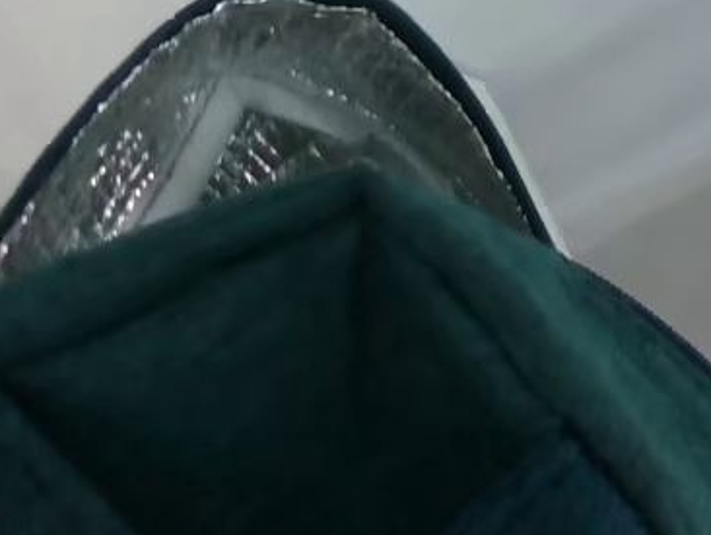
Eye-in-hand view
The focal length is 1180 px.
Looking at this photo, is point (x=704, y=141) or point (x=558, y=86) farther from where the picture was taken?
point (x=704, y=141)
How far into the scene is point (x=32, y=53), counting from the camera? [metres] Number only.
0.438
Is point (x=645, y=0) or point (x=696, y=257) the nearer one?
point (x=645, y=0)
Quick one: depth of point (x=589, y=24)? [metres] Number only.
0.898
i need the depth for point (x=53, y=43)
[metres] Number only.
0.452
